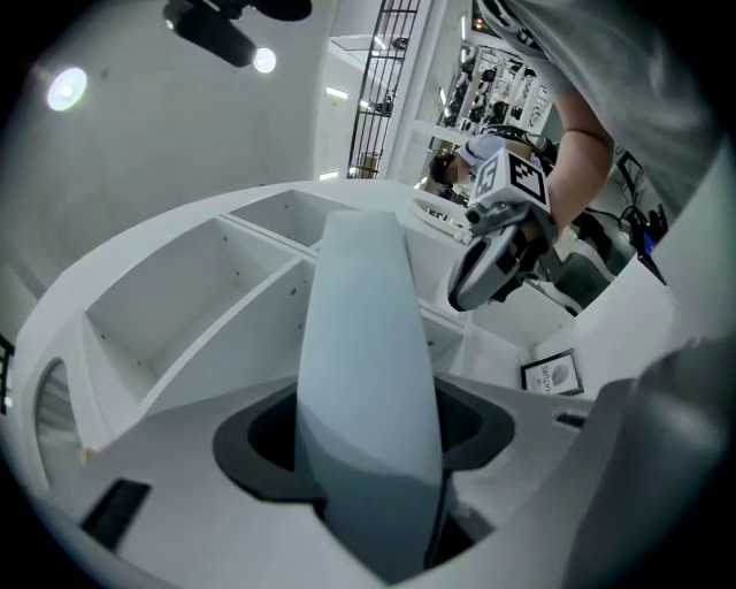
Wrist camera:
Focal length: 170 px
Is distance camera to the spot at pixel [444, 251] smaller than 9 inches?
1) No 2) Yes
=> 1) No
dist the spot at pixel [476, 254] to the spot at pixel [316, 150]?
1) 186 inches 2) 351 inches
=> 1) 186 inches
Camera-to-spot at pixel [476, 254] range?
1) 8 inches 2) 11 inches 3) 6 inches 4) 16 inches
=> 1) 8 inches
How far is the spot at pixel [258, 160] from the spot at pixel [409, 382]?
1) 328 inches 2) 195 inches 3) 116 inches
=> 2) 195 inches
Tell me how far into the scene the spot at pixel [303, 379] sits, measured from the camera.
1) 8 inches 2) 5 inches 3) 12 inches 4) 3 inches
=> 4) 3 inches
What's the camera depth reading for the spot at pixel [258, 160]?
1) 227 inches 2) 62 inches 3) 119 inches 4) 33 inches
=> 3) 119 inches
